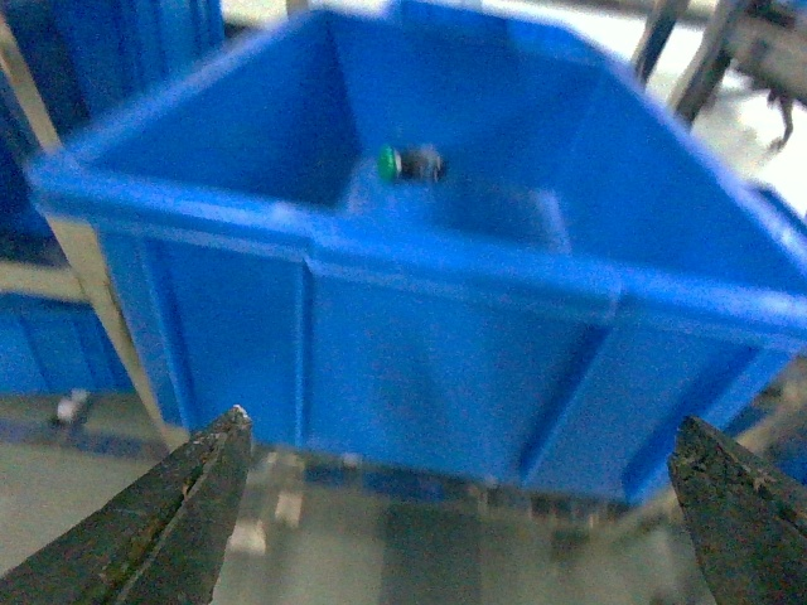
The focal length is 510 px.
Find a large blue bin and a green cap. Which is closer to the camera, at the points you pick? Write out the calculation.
Large blue bin: at (520, 320), depth ~ 21.0 cm
Green cap: at (387, 156), depth ~ 56.5 cm
Compare the depths: 21.0 < 56.5
Answer: large blue bin
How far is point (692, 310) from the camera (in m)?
0.20
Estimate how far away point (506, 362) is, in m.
0.23
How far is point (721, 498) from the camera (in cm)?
8.4
